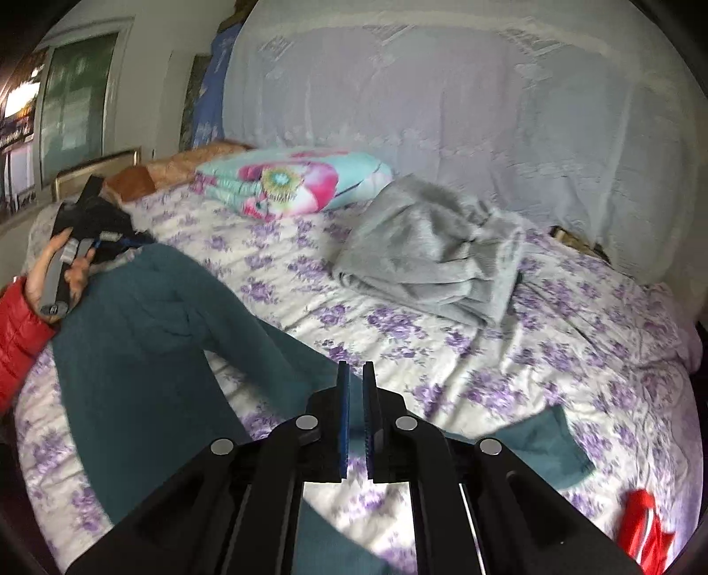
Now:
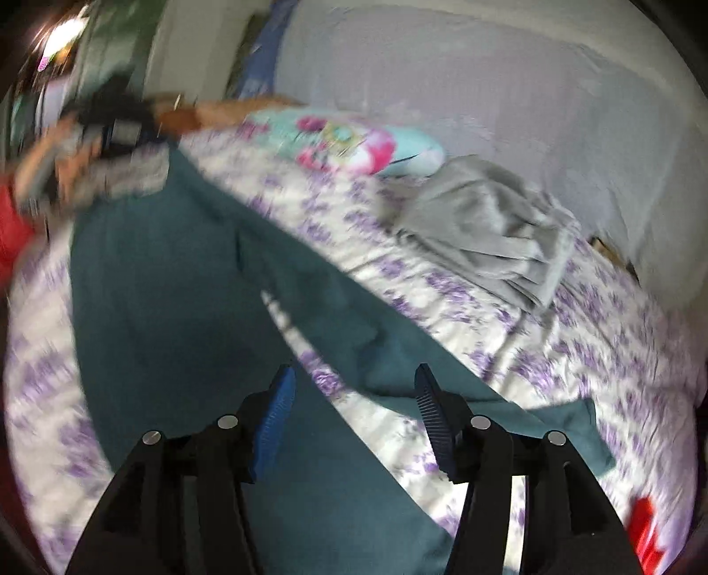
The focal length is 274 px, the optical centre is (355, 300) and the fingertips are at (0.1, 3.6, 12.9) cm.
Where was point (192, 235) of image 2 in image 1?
[149, 313]
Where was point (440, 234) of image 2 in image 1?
[375, 272]
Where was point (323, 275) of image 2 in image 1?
[264, 337]
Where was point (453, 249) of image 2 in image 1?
[392, 283]
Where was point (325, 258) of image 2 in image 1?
[266, 319]
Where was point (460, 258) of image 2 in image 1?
[400, 291]
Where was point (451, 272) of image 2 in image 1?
[396, 305]
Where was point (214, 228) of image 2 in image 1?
[167, 304]
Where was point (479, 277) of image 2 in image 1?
[423, 305]
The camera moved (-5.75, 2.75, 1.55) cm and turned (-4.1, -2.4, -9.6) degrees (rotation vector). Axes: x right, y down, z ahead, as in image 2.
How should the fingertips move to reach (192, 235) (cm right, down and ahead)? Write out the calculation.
In image 1: (149, 313)
Lens distortion: too large to triangulate
Depth ≈ 24.9 cm
Right of the camera ≈ -17.4 cm
Down from the camera ≈ -7.0 cm
Offset = (right, down, depth) - fingertips = (-17.4, -7.0, 24.9) - (0.1, 3.6, 12.9) = (-17.5, -10.6, 12.0) cm
Between the fingers? no
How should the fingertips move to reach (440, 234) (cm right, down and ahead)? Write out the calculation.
In image 1: (375, 272)
Lens distortion: too large to triangulate
Depth ≈ 32.2 cm
Right of the camera ≈ 10.6 cm
Down from the camera ≈ -8.3 cm
Offset = (right, down, depth) - fingertips = (10.6, -8.3, 32.2) - (0.1, 3.6, 12.9) = (10.5, -11.9, 19.3) cm
Between the fingers? no
